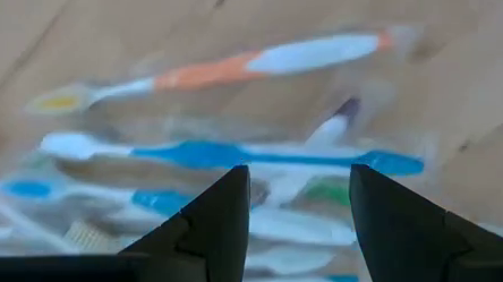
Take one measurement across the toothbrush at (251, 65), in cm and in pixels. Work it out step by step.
True span ~ 20.7 cm
Edges: (27, 108), (419, 34)
Span in pixels = sqrt((419 - 27)**2 + (108 - 34)**2) = 399 px
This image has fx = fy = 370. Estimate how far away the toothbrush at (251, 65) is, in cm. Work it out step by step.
Depth = focal length * true span / span in pixels = 370 * 20.7 / 399 = 19.2 cm
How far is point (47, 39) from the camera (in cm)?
19.0
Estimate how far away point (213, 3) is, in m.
0.17
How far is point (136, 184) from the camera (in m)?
0.20
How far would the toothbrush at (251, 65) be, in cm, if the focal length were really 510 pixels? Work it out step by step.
Depth = focal length * true span / span in pixels = 510 * 20.7 / 399 = 26.5 cm
